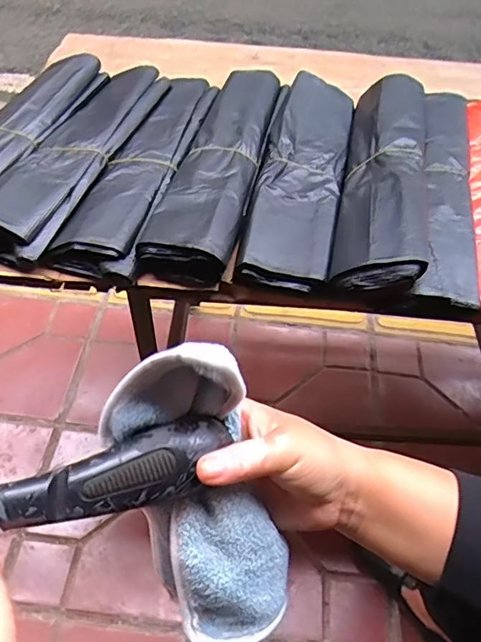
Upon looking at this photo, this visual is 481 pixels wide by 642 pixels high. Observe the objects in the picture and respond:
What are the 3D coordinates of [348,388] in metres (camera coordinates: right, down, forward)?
(0.232, 0.146, 1.073)

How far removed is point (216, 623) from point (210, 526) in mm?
77

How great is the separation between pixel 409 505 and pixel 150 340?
342mm

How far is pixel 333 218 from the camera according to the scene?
0.495 m

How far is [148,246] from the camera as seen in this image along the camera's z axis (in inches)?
18.19

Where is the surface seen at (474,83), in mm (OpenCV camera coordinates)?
(365, -371, 780)

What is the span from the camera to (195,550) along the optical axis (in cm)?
31.6

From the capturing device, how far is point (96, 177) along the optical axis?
1.740 ft

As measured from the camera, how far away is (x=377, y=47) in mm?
2069

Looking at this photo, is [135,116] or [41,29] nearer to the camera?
[135,116]

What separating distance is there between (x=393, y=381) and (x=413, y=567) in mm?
768

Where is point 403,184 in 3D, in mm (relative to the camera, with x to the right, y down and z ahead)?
(155, -130, 477)

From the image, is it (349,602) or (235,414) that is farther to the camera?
(349,602)

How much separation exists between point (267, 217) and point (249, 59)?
0.414 meters

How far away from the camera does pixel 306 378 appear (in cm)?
108.7

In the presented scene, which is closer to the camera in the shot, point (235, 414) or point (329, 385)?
point (235, 414)

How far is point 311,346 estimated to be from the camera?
1.097m

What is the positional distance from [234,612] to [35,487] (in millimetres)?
158

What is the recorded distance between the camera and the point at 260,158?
556 mm

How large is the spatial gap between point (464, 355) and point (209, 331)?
583 mm

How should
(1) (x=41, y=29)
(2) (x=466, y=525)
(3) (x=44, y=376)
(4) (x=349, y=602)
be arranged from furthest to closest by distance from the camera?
(1) (x=41, y=29), (3) (x=44, y=376), (4) (x=349, y=602), (2) (x=466, y=525)

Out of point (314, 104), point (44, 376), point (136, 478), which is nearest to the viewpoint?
point (136, 478)

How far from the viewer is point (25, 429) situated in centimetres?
94.9
